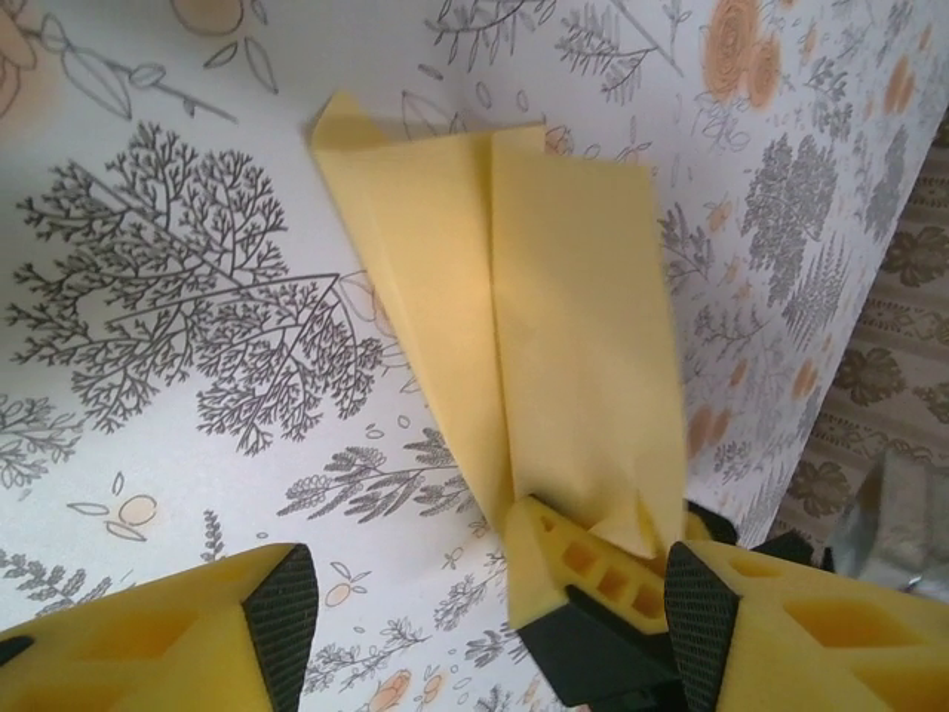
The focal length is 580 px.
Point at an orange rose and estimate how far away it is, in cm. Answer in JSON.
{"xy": [765, 60], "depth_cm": 26.2}
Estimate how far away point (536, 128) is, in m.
0.170
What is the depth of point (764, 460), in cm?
51.3
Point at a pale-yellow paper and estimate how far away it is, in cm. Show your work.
Location: (584, 416)
Edges: (465, 135), (661, 551)
Size in the image = sqrt((661 - 465)^2 + (551 - 135)^2) = 460 px
Physical size: about 13.1 cm
Distance = focal length * physical size / size in the image = 580 * 13.1 / 460 = 16.5 cm
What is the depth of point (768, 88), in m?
0.273
